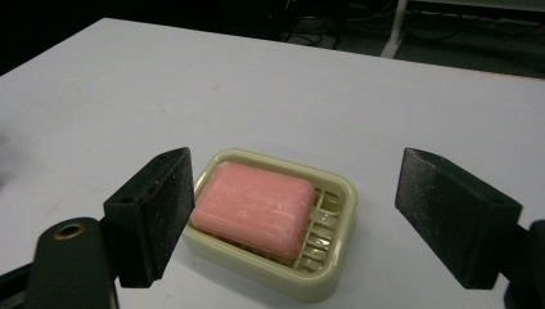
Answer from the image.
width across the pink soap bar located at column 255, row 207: 5.2 centimeters.
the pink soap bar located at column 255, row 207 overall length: 7.6 centimeters.
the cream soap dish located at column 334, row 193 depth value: 21.0 centimeters.
